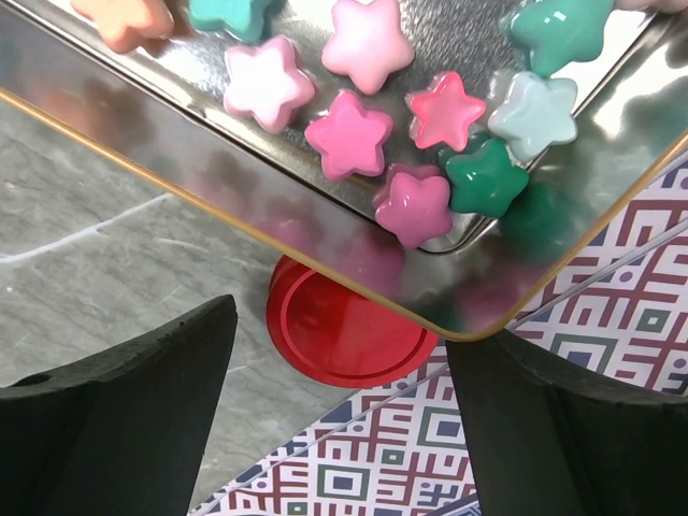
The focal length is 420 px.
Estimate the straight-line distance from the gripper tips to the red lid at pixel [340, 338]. Something like 1.2 cm.
